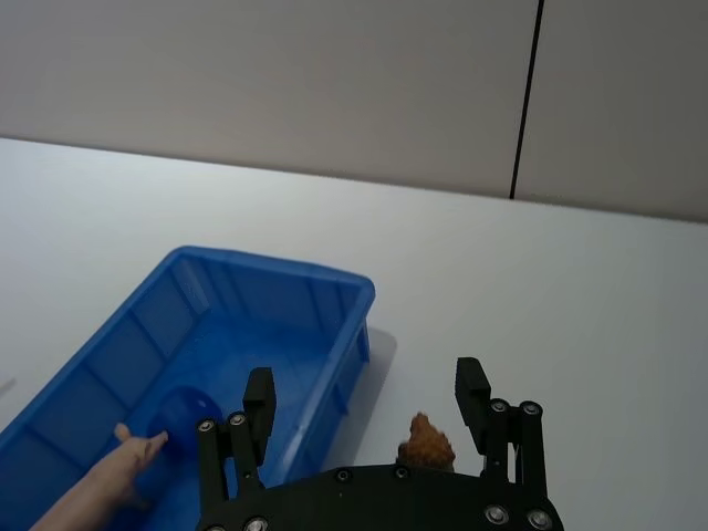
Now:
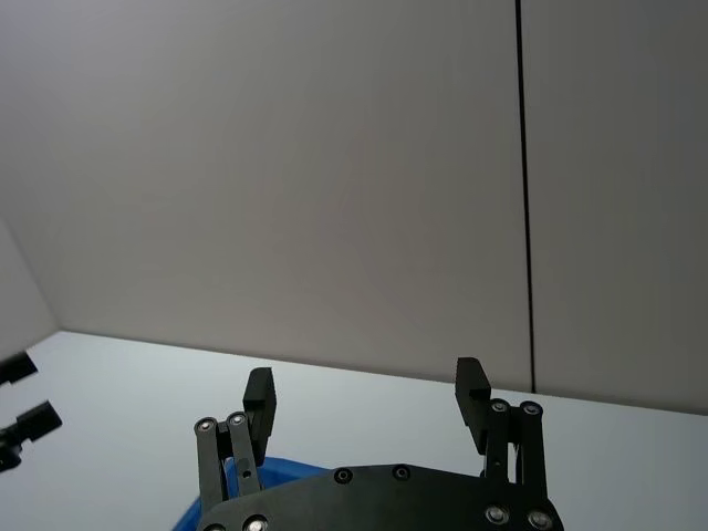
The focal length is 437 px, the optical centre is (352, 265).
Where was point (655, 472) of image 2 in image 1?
[628, 268]
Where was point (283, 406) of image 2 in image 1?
[237, 209]
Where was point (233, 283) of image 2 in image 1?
[169, 66]
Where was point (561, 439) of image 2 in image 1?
[536, 240]
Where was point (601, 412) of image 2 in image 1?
[580, 214]
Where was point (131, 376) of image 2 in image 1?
[59, 181]
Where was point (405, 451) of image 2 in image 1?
[370, 251]
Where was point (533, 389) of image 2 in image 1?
[512, 194]
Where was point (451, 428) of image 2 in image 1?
[421, 229]
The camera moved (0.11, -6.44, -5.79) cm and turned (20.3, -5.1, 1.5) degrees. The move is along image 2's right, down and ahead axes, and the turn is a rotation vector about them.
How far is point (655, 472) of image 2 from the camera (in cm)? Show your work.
Match in image 1: (628, 268)
Lens distortion: small
Without the rotation = (628, 268) rotated by (-20.3, 5.1, -1.5) degrees = (710, 427)
Parallax in x = 710 - 655 = 55 px
Pixels from centre = 710 - 352 = 358 px
Depth = (focal length · move right - pixels from centre · move ahead) / parallax = (437 · 0.11 - 358 · (-5.79)) / 55 = (48.07 - (-2072.82)) / 55 = 2120.89 / 55 = 38.6 cm
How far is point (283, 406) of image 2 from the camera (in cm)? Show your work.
Match in image 1: (237, 209)
Lens distortion: small
Without the rotation = (237, 209) rotated by (-20.3, 5.1, -1.5) degrees = (277, 368)
Parallax in y = 368 - 406 = -38 px
Pixels from centre = 368 - 265 = 103 px
Depth = (focal length · move down - pixels from centre · move ahead) / parallax = (437 · (-6.44) - 103 · (-5.79)) / (-38) = (-2814.28 - (-596.37)) / (-38) = -2217.91 / (-38) = 58.4 cm
